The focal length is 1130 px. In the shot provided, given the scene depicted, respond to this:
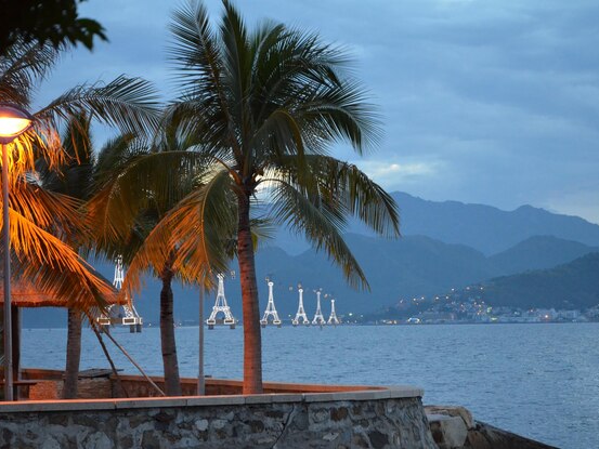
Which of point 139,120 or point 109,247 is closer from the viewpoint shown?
point 139,120

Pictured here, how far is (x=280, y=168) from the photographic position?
55.6 ft

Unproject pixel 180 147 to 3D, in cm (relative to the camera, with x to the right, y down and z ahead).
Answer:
(-233, -150, 2218)

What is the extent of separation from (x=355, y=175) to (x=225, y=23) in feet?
9.90

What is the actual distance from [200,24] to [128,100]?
183 centimetres

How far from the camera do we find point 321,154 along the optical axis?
17095 millimetres

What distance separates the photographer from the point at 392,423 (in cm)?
1421

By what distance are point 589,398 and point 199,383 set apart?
1918 inches

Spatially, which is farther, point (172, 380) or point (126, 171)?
point (172, 380)

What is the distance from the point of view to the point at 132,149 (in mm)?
19865

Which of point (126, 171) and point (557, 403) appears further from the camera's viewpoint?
point (557, 403)

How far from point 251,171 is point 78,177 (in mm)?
7681

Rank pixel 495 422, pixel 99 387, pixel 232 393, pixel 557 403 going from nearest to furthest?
pixel 232 393 → pixel 99 387 → pixel 495 422 → pixel 557 403

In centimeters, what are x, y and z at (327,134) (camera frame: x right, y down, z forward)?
(43, -138, 1742)

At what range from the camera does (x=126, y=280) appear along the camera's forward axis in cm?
1632

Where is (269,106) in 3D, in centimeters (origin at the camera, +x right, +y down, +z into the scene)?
(-46, -178, 1706)

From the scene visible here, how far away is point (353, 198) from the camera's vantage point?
16.9 metres

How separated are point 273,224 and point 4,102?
39.5ft

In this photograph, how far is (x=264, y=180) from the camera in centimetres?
1705

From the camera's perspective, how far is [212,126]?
1736cm

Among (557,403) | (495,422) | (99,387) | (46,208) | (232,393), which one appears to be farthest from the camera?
(557,403)

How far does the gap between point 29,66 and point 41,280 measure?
295 centimetres

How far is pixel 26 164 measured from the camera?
59.1ft
